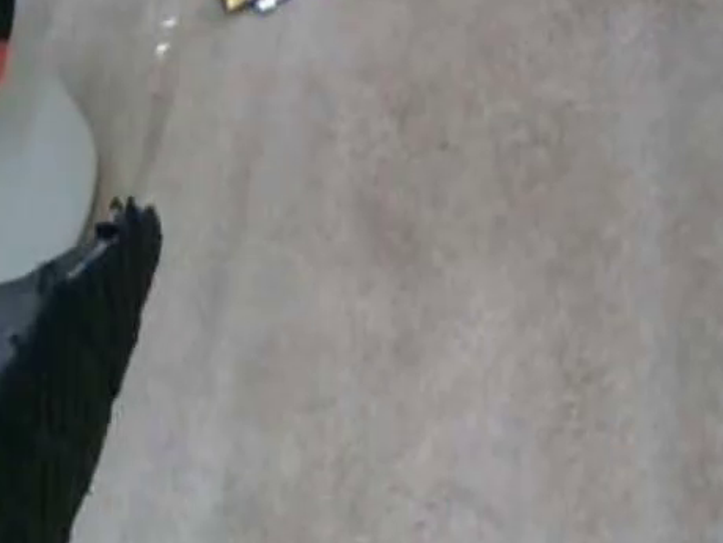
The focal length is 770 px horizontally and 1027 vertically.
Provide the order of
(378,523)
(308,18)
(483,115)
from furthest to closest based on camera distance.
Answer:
(308,18), (483,115), (378,523)

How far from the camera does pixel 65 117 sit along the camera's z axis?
2.253 ft

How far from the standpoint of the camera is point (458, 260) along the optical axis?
0.551 metres

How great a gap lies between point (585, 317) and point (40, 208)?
1.446ft

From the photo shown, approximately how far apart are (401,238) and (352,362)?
0.270 feet

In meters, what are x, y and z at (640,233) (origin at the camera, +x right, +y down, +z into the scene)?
(0.191, -0.019, 0.509)

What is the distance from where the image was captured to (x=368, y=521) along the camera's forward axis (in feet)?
1.609

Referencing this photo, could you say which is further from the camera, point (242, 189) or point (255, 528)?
point (242, 189)

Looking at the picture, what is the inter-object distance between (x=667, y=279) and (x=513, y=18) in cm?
23.2

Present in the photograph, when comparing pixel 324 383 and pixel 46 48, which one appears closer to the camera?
pixel 324 383

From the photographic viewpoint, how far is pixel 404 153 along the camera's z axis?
612 millimetres

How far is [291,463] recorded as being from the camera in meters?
0.527

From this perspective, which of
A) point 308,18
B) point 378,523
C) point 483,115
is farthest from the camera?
point 308,18

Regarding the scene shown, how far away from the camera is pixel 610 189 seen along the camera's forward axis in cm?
53.3

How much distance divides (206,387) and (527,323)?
23.9cm

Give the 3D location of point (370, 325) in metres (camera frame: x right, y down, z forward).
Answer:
(0.007, 0.028, 0.553)

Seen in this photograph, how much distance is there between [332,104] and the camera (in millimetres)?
663

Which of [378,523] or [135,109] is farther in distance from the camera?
[135,109]

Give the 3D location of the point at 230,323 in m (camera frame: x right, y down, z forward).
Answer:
(-0.100, 0.029, 0.597)

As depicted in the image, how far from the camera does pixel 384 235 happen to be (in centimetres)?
58.4

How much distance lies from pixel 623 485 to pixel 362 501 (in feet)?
0.536

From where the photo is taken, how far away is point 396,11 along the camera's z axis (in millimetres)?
687

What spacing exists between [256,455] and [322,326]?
0.084m
